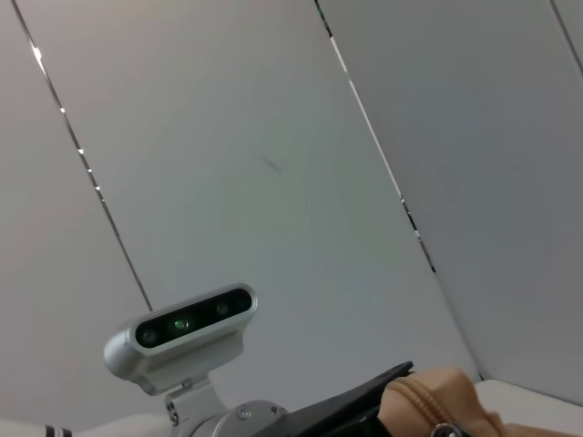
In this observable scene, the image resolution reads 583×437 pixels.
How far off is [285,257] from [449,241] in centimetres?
23.9

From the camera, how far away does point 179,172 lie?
2.556 feet

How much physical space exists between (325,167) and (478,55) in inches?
11.94

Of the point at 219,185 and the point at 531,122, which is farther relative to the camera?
the point at 219,185

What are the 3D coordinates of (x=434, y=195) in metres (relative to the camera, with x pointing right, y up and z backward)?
(0.194, 0.035, -0.785)

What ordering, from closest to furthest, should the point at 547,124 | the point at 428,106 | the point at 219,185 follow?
the point at 547,124, the point at 428,106, the point at 219,185

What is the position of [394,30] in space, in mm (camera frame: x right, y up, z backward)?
(123, 239, -701)

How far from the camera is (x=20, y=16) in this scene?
0.740 meters

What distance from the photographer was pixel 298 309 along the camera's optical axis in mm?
811

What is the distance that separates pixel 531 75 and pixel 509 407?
443mm

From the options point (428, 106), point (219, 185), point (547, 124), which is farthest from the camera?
point (219, 185)

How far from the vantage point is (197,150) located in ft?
2.582

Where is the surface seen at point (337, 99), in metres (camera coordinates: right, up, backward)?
(0.061, 0.184, -0.844)

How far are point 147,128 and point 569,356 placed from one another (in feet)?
2.018

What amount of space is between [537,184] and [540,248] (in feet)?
0.268

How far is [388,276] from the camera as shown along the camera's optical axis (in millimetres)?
850

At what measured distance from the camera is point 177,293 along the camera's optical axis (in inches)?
30.25

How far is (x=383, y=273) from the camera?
84.8 cm

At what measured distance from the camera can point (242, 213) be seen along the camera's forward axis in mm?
798

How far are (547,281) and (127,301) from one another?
531mm

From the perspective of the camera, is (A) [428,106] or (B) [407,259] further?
(B) [407,259]

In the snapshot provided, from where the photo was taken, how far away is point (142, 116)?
77.1 centimetres

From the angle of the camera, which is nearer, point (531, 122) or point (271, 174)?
point (531, 122)
